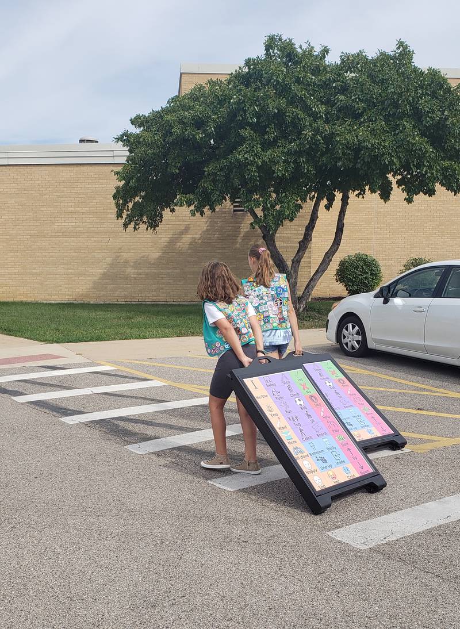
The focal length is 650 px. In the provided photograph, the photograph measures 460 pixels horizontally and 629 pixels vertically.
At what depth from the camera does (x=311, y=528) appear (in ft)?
14.3

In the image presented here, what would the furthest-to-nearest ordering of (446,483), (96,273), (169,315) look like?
(96,273) > (169,315) > (446,483)

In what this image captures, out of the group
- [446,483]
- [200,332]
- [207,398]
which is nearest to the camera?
[446,483]

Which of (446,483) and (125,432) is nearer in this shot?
(446,483)

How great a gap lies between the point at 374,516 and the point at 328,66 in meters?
13.6

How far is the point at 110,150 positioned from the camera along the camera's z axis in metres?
21.6

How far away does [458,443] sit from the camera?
6352mm

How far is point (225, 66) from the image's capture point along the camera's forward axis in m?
24.9

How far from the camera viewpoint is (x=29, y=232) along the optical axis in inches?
870

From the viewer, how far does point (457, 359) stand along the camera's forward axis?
9.32 metres

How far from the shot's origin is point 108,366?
34.8ft

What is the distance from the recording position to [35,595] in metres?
3.49

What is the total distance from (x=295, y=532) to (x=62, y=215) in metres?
19.3

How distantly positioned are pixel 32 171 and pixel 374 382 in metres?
16.4

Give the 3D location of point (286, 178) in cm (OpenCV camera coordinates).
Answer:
(134, -324, 1556)

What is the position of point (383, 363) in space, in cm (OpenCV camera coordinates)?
(254, 81, 1083)

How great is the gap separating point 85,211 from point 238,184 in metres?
8.18

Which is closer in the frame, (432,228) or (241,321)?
(241,321)

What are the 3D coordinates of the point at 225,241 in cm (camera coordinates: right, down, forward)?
(-16, -244, 2192)

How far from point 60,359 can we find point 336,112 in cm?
888

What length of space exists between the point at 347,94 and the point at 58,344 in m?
8.91

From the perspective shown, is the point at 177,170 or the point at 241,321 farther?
the point at 177,170

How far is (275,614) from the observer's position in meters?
3.29
